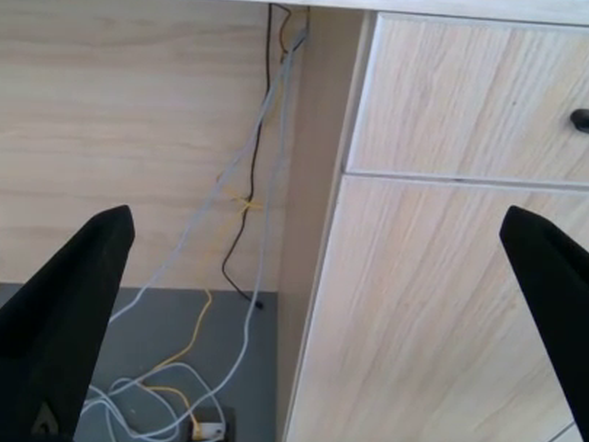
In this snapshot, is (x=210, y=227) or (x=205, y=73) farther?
(x=210, y=227)

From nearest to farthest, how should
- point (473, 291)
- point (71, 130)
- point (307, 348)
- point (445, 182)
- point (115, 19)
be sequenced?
point (445, 182) < point (473, 291) < point (307, 348) < point (115, 19) < point (71, 130)

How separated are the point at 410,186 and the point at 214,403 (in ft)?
2.695

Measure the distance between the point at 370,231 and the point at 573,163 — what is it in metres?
0.161

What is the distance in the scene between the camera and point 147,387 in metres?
1.068

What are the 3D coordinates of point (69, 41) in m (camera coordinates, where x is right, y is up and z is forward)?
(-0.366, 0.289, 0.821)

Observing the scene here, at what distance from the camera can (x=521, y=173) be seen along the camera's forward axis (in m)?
0.385

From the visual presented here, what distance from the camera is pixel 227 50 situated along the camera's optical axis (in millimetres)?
828

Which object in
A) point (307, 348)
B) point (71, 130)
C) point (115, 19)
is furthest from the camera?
point (71, 130)

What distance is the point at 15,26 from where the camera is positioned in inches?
31.75

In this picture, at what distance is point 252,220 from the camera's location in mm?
1080

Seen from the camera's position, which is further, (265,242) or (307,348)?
(265,242)

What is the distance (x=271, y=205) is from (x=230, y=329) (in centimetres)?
32.5

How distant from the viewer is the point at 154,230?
1.108 meters

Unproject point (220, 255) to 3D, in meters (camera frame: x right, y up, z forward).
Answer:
(-0.172, -0.085, 1.159)

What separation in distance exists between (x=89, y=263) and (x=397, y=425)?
2.310ft

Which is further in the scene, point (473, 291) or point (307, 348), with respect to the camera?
point (307, 348)

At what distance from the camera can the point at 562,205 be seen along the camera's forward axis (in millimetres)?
408

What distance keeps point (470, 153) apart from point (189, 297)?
95.9 centimetres

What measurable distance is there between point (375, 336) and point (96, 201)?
0.736m

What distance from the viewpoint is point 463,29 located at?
0.309 m

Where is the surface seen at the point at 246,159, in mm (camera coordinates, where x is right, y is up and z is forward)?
(-93, 115, 973)

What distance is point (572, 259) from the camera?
10.7 centimetres
